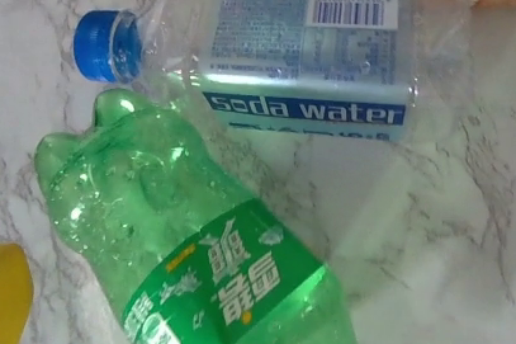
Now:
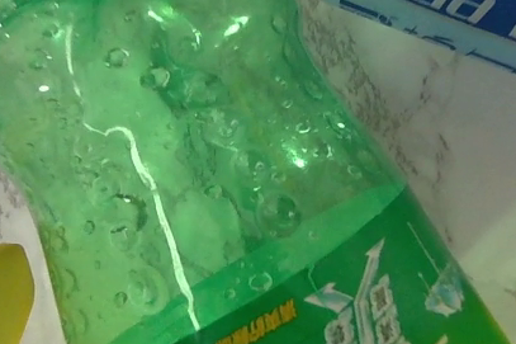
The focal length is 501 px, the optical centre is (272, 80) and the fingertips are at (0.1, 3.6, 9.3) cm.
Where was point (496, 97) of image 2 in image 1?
[336, 152]
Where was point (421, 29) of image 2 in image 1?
[274, 126]
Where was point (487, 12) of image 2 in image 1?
[287, 110]
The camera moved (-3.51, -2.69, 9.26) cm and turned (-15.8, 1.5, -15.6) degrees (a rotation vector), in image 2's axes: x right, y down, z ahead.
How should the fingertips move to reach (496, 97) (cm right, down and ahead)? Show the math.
Match in image 1: (336, 152)
Lens distortion: small
Without the rotation = (336, 152) rotated by (15.8, -1.5, 15.6) degrees = (320, 27)
Parallax in x = 320 − 496 = -176 px
Pixels from centre = 320 − 272 = 48 px
Depth = (focal length × move right − pixels from centre × move ahead) ÷ parallax = (501 × (-3.51) − 48 × 9.26) ÷ (-176) = (-1758.51 − 444.48) ÷ (-176) = -2202.99 ÷ (-176) = 12.5 cm
Right of the camera = (x − centre x) × depth ÷ focal length = (496 − 272) × 12.5 ÷ 501 = 5.6 cm
Down from the camera = (y − centre y) × depth ÷ focal length = (97 − 80) × 12.5 ÷ 501 = 0.4 cm
Offset = (right, down, depth) − fingertips = (5.6, 0.4, 12.5) − (0.1, 3.6, 9.3) = (5.5, -3.2, 3.2) cm
Between the fingers? no
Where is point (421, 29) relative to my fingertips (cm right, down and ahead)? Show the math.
Match in image 1: (274, 126)
Lens distortion: small
Without the rotation = (274, 126) rotated by (15.8, -1.5, 15.6) degrees = (267, -15)
Parallax in x = 267 − 421 = -154 px
Pixels from centre = 267 − 272 = -5 px
Depth = (focal length × move right − pixels from centre × move ahead) ÷ parallax = (501 × (-3.51) − (-5) × 9.26) ÷ (-154) = (-1758.51 − (-46.3)) ÷ (-154) = -1712.21 ÷ (-154) = 11.1 cm
Right of the camera = (x − centre x) × depth ÷ focal length = (421 − 272) × 11.1 ÷ 501 = 3.3 cm
Down from the camera = (y − centre y) × depth ÷ focal length = (29 − 80) × 11.1 ÷ 501 = -1.1 cm
Offset = (right, down, depth) − fingertips = (3.3, -1.1, 11.1) − (0.1, 3.6, 9.3) = (3.2, -4.7, 1.8) cm
Between the fingers? no
